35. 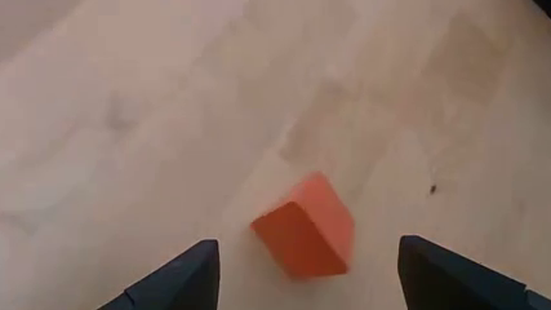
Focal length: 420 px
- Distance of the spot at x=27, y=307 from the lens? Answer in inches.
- 4.9 in.
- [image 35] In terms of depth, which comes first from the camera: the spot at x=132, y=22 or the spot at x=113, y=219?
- The spot at x=113, y=219.
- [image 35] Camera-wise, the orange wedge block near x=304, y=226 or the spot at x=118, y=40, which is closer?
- The orange wedge block near x=304, y=226.
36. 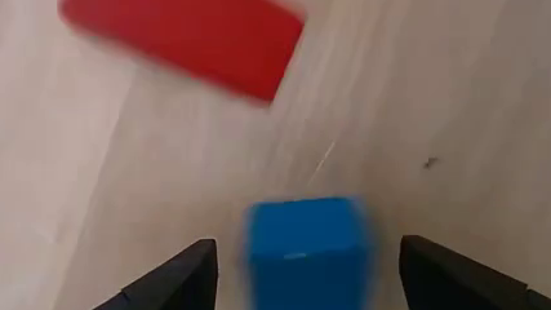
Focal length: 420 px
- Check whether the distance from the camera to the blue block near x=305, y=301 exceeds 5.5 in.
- No.
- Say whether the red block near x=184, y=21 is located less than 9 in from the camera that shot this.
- Yes.
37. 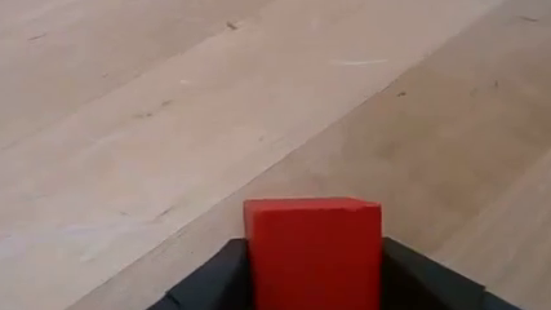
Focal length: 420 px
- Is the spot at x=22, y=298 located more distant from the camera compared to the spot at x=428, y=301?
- Yes.
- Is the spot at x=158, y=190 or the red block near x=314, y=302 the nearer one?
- The red block near x=314, y=302.
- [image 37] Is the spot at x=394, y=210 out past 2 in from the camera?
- Yes.
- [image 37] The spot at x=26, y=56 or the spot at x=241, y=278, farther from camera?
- The spot at x=26, y=56.
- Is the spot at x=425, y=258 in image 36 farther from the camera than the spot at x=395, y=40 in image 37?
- No.
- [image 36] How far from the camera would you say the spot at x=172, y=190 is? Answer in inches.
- 5.0 in.
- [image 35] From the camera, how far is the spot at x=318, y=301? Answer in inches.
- 6.5 in.
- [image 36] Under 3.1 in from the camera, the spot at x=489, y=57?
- No.
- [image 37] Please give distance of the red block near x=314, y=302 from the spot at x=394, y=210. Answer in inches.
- 1.6 in.
